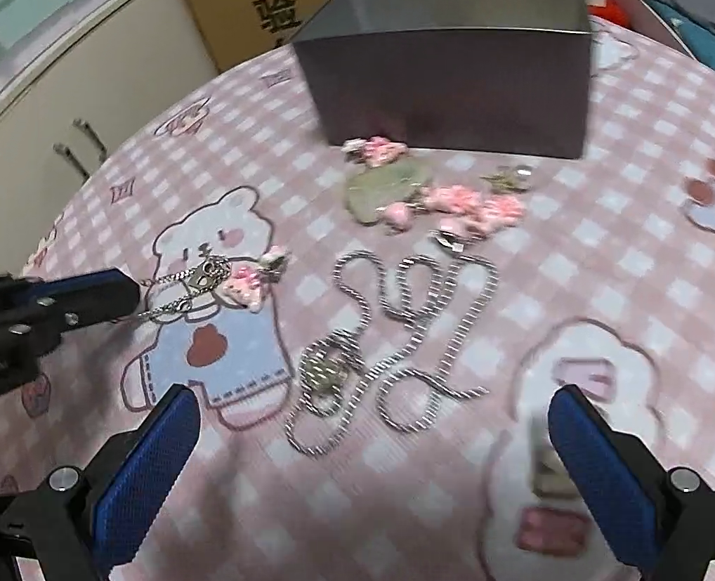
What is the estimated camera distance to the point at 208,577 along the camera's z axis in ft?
0.40

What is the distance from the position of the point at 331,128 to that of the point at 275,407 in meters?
0.15

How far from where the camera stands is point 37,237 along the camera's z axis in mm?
573

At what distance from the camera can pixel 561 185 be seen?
0.18m

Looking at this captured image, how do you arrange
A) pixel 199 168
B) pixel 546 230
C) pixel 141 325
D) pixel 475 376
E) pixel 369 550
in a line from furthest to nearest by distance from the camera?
1. pixel 199 168
2. pixel 141 325
3. pixel 546 230
4. pixel 475 376
5. pixel 369 550

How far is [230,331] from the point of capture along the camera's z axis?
0.18 meters

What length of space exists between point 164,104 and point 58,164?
13.09 inches

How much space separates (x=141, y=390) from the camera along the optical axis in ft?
0.57

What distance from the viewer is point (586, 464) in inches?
3.38

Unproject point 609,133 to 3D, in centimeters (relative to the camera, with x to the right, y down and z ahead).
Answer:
(13.2, -8.1, 18.9)

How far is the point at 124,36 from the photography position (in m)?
0.69

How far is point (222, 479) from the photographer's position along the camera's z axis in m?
0.14

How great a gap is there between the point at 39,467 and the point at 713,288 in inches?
12.47

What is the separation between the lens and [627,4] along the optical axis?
972mm

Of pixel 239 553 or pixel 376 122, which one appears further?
pixel 376 122

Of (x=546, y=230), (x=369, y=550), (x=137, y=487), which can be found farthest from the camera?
(x=546, y=230)

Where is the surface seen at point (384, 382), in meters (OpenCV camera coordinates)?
(0.009, 0.032, 0.151)

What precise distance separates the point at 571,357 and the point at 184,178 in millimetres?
239

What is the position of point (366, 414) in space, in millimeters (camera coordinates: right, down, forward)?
(3, 43, 146)

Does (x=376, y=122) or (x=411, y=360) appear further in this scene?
(x=376, y=122)

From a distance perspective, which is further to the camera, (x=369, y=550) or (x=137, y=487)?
(x=369, y=550)

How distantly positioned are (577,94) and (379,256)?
0.370ft
